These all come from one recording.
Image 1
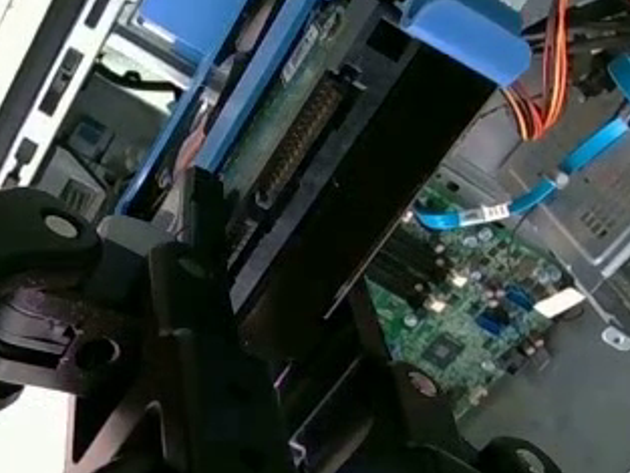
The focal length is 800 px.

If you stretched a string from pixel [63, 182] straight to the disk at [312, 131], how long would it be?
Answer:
Approximately 8.0 inches
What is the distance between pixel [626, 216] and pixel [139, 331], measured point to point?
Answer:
Approximately 12.5 inches
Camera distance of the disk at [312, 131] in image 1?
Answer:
Approximately 5.2 inches
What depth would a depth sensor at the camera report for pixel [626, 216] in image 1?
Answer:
Approximately 15.0 inches
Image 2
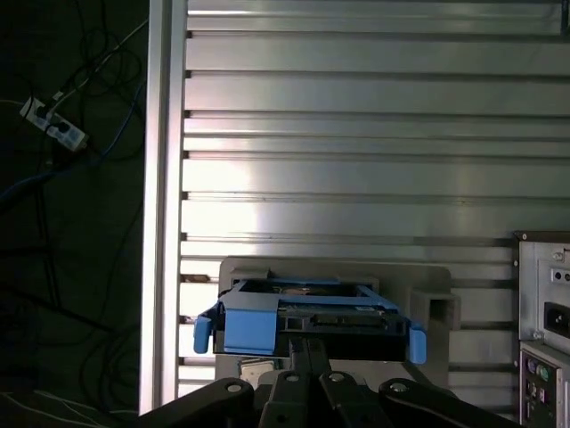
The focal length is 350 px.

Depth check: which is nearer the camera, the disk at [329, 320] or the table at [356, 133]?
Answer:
The disk
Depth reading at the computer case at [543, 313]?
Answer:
Approximately 12.2 inches
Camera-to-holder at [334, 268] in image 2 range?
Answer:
Approximately 13.2 inches
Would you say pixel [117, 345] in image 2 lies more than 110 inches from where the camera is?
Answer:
No
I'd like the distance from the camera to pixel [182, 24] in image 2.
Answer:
Approximately 13.5 inches
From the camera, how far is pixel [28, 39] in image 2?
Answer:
Approximately 46.4 inches
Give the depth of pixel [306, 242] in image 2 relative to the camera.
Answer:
Approximately 13.4 inches
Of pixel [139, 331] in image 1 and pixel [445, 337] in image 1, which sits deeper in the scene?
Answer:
Pixel [445, 337] in image 1
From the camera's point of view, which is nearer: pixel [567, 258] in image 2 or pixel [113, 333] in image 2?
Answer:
Pixel [567, 258] in image 2
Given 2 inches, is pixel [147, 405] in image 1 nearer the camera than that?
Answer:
No
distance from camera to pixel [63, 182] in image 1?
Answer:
Approximately 12.2 inches
